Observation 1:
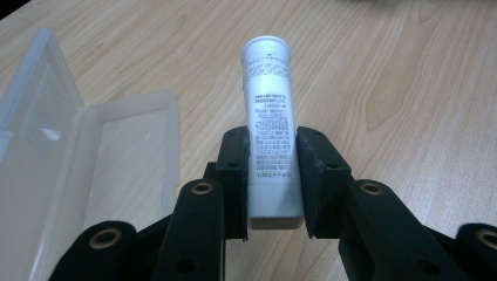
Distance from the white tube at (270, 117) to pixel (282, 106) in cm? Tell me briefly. distance from pixel (282, 106) to the white tube at (270, 117) is roughly 0.9 centimetres
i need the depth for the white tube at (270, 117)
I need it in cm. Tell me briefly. The white tube at (270, 117) lies at roughly 10.5 centimetres from the camera.
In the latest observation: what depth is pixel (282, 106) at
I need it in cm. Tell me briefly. From where the picture was taken, pixel (282, 106) is about 10.9 centimetres away.
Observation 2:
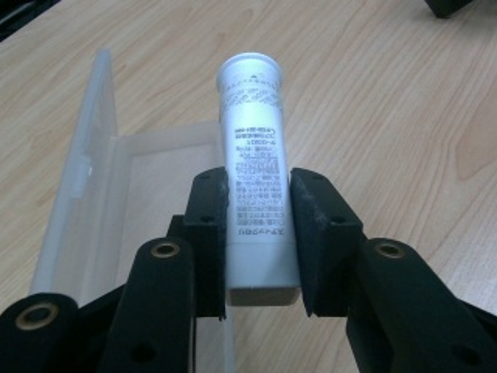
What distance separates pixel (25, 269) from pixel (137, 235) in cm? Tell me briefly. Pixel (25, 269) and pixel (137, 235) are 7.6 centimetres apart.
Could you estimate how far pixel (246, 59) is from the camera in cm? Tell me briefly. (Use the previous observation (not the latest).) Pixel (246, 59) sits 13.4 centimetres from the camera.
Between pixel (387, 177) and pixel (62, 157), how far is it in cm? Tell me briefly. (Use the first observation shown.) A straight line from pixel (62, 157) to pixel (387, 177) would be 21.1 centimetres long.
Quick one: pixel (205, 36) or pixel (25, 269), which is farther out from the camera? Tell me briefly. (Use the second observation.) Ranking pixel (25, 269) and pixel (205, 36) by depth, the farther comes out as pixel (205, 36).
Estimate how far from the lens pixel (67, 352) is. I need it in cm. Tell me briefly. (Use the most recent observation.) The depth of pixel (67, 352) is 5.6 centimetres.
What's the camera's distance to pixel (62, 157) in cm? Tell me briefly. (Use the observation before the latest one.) From where the picture was taken, pixel (62, 157) is about 16.9 centimetres away.
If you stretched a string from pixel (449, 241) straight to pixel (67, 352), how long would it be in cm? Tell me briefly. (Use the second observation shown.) The direct distance between pixel (449, 241) and pixel (67, 352) works out to 18.4 centimetres.
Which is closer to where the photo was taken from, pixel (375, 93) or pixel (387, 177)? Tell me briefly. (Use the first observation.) Looking at pixel (375, 93) and pixel (387, 177), what sits nearer the lens is pixel (387, 177).
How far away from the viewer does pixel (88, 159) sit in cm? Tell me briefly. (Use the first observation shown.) Pixel (88, 159) has a depth from the camera of 19.5 centimetres.
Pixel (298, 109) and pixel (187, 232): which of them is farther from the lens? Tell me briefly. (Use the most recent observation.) Checking pixel (298, 109) against pixel (187, 232), the farther from the camera turns out to be pixel (298, 109).
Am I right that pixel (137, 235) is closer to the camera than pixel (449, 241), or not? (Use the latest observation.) No.
